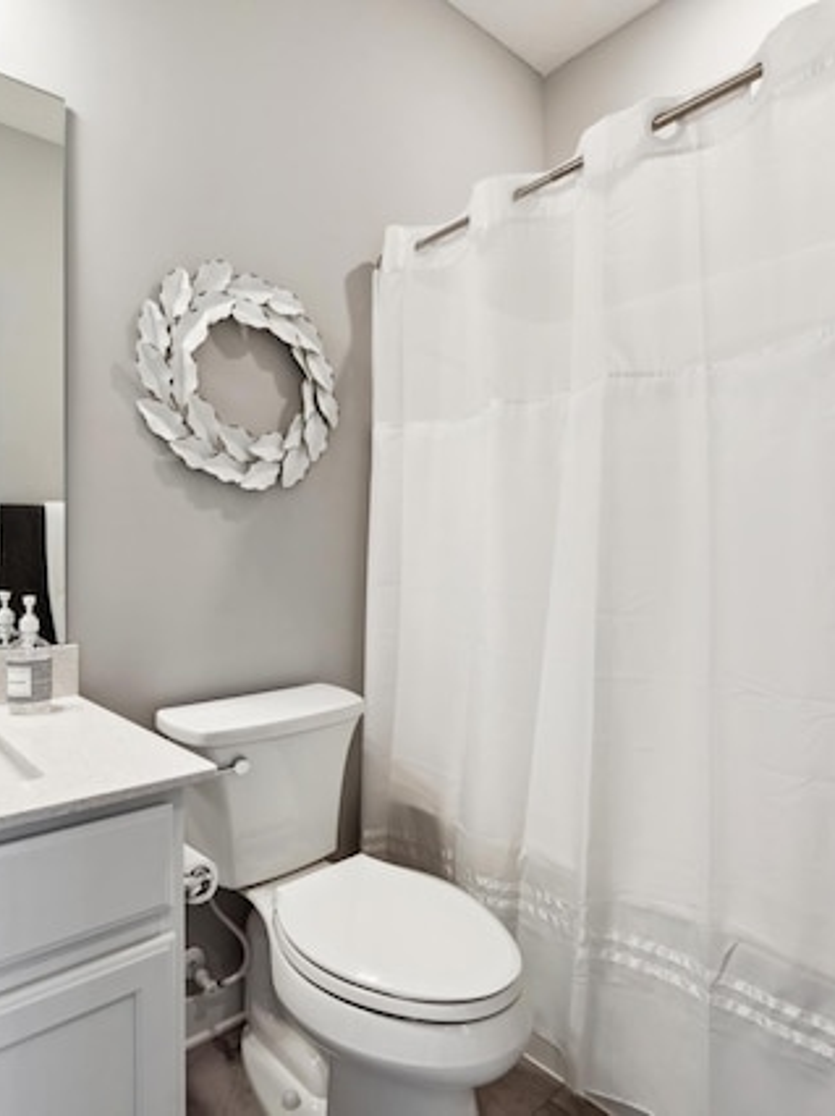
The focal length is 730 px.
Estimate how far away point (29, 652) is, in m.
1.333
